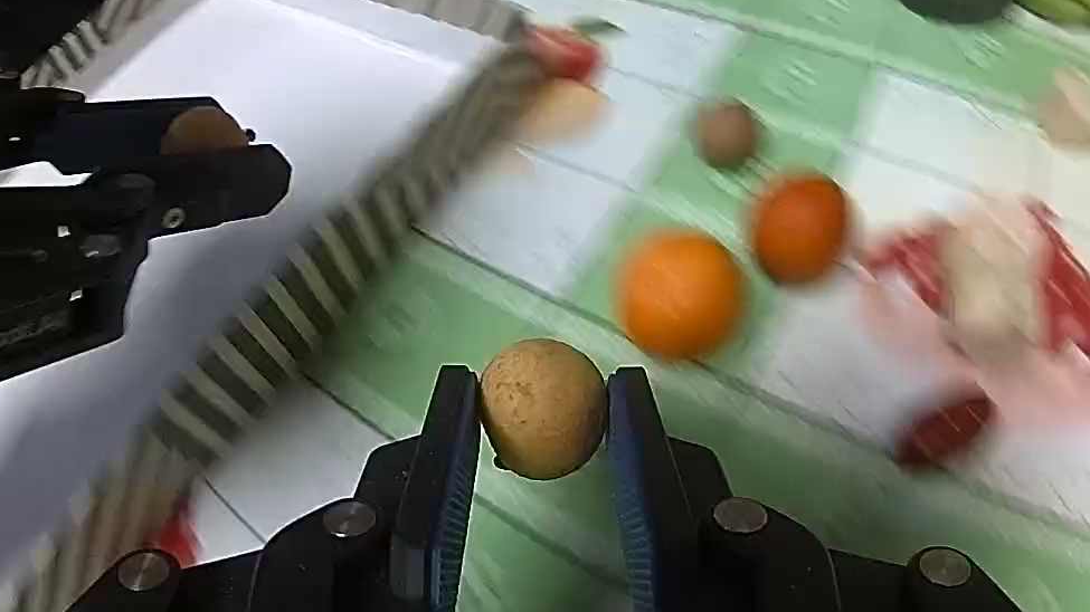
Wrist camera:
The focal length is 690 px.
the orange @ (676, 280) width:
0.032 metres.
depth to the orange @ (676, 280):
0.162 metres.
